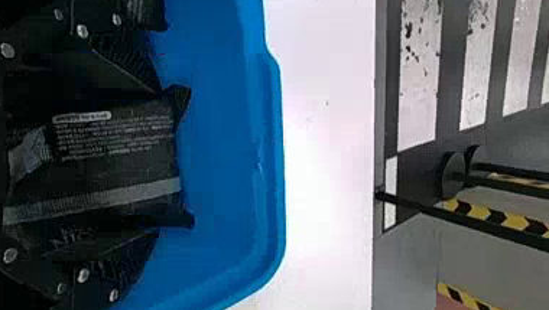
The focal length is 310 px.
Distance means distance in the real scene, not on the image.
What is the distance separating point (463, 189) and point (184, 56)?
2572 millimetres

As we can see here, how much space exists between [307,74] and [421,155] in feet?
6.056

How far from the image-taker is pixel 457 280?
85.95 inches

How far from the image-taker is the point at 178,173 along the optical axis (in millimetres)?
197

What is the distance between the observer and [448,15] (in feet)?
5.989

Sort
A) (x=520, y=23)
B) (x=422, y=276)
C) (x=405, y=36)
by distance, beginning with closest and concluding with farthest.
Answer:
(x=405, y=36) < (x=422, y=276) < (x=520, y=23)

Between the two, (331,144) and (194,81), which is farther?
(331,144)

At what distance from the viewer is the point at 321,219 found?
0.310 m

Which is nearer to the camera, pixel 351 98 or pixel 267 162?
pixel 267 162

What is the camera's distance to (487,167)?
2242 millimetres

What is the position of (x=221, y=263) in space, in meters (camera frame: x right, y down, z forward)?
(-0.028, 0.058, 0.165)

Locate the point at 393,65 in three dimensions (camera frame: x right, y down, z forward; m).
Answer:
(0.601, -0.453, 1.592)

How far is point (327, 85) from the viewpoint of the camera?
0.285 metres

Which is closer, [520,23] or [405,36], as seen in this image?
[405,36]

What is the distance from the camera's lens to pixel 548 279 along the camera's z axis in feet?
5.814

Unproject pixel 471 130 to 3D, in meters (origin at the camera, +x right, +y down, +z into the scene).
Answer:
(1.418, -0.177, 2.272)

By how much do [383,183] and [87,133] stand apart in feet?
5.589

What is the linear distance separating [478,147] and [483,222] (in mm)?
1286

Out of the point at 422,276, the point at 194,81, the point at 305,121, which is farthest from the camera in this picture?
the point at 422,276

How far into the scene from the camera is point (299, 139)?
274 mm

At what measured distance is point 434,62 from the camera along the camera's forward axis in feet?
5.951

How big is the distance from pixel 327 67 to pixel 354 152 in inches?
3.79

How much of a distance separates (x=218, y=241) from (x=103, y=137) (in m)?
0.085
